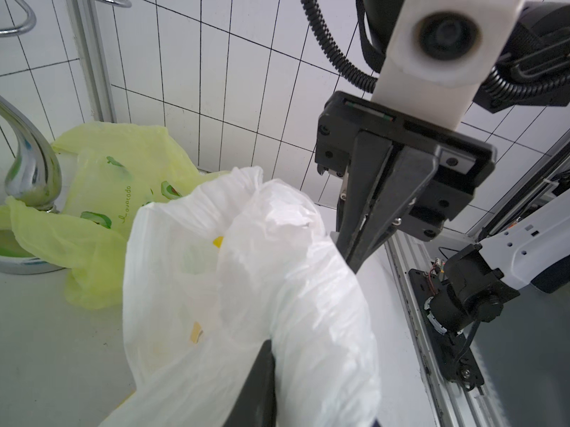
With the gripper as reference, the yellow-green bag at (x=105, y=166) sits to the left.
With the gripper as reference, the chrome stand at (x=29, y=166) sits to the left.
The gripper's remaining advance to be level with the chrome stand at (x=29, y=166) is 20.9cm.
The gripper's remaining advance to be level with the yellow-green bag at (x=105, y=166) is 24.8cm.
